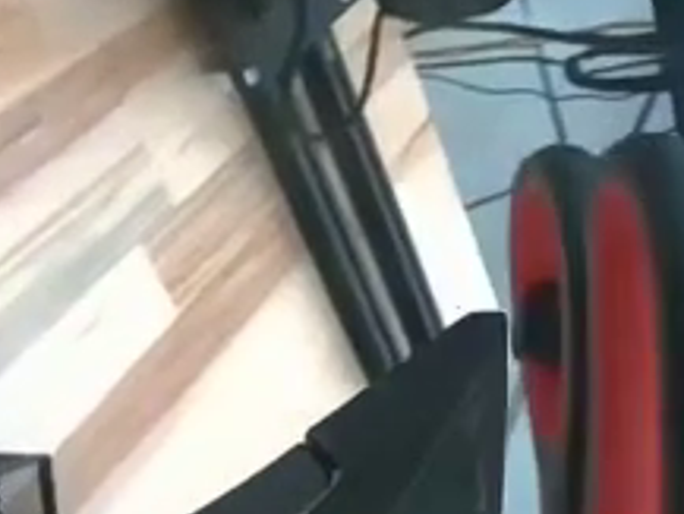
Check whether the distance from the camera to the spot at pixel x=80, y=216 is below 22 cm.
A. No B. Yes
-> A. No
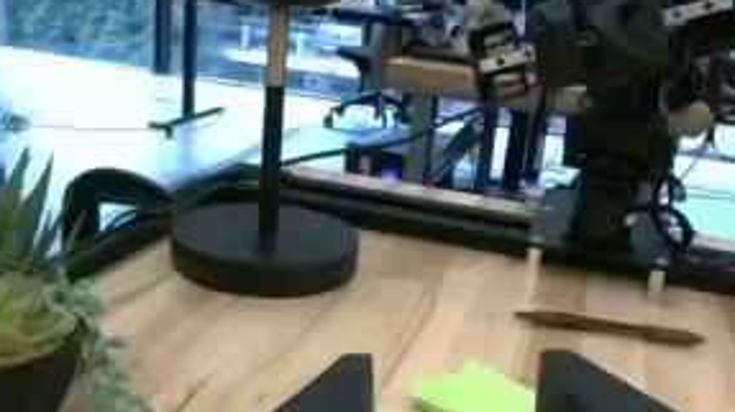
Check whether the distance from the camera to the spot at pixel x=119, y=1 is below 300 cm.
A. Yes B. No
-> B. No
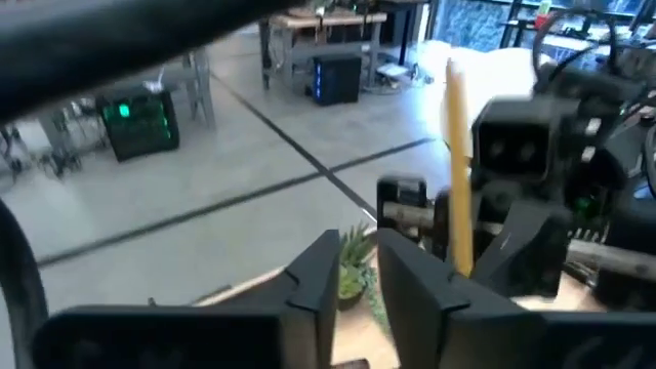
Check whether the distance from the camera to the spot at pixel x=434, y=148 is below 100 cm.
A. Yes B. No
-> B. No
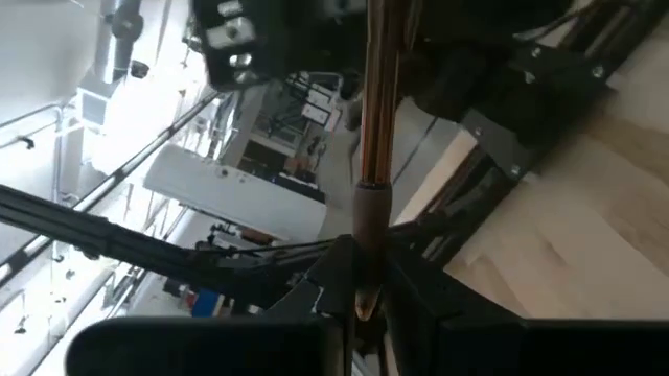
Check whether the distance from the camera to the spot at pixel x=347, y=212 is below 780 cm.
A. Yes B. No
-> A. Yes
